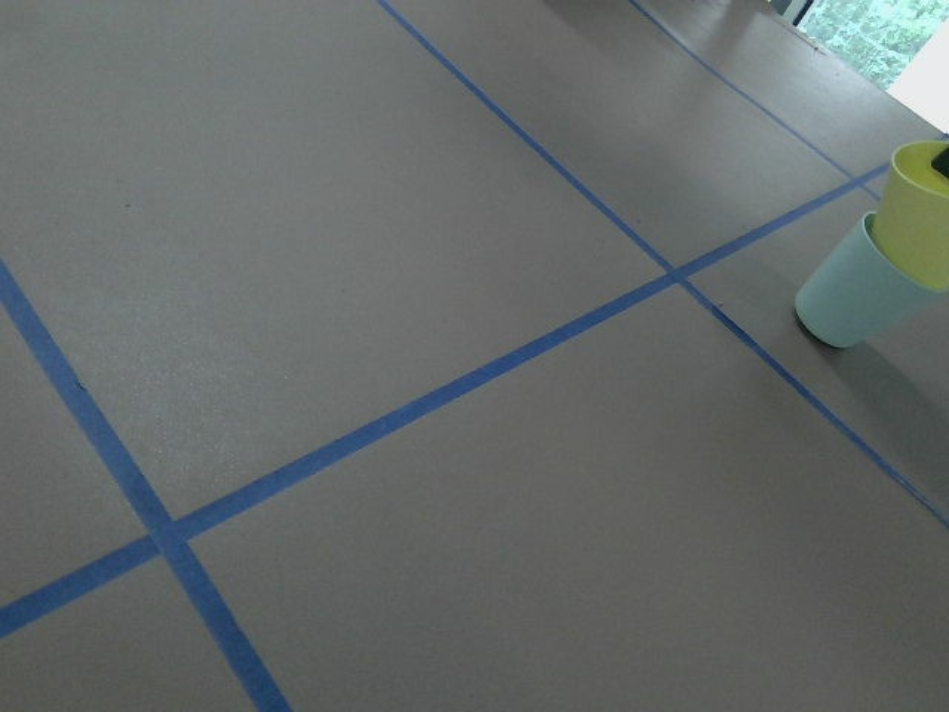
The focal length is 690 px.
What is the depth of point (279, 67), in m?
0.513
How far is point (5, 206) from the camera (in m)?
0.345
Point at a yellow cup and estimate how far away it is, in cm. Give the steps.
Location: (911, 229)
Edge pixels: (910, 144), (910, 276)
Size in pixels = 276 - 144 = 132 px
Actual size: about 8.9 cm
Distance = focal length * actual size / size in pixels = 690 * 8.9 / 132 = 46.5 cm
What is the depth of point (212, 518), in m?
0.282
